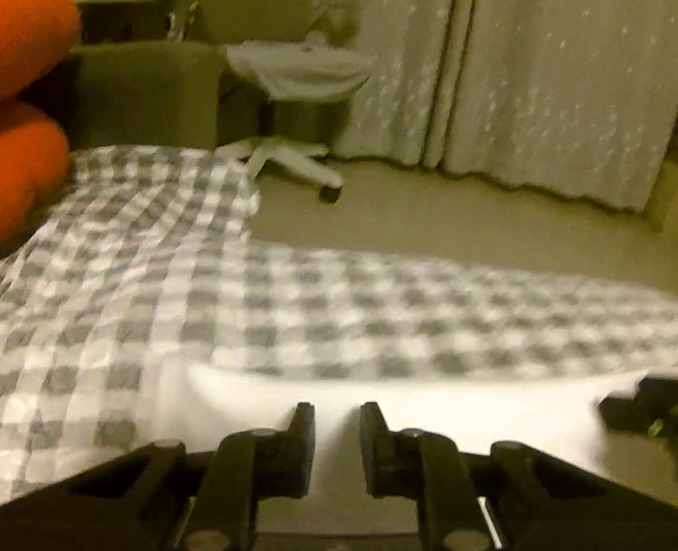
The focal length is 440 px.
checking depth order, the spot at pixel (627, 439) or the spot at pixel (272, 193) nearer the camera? spot at pixel (627, 439)
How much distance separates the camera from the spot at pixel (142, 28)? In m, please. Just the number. 1.39
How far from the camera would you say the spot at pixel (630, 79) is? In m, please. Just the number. 1.50
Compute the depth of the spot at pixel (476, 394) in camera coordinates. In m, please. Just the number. 0.19
